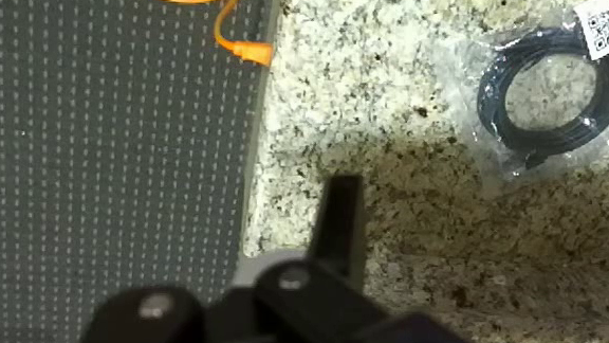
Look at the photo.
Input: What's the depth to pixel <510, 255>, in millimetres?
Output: 767 millimetres
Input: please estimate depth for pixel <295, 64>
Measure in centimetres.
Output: 64.7 centimetres
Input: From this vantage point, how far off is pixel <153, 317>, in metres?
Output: 0.109 metres
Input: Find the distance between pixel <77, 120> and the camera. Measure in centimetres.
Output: 162.8 centimetres
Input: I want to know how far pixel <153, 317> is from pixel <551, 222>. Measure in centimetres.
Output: 69.2 centimetres
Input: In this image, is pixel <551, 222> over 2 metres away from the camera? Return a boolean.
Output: False
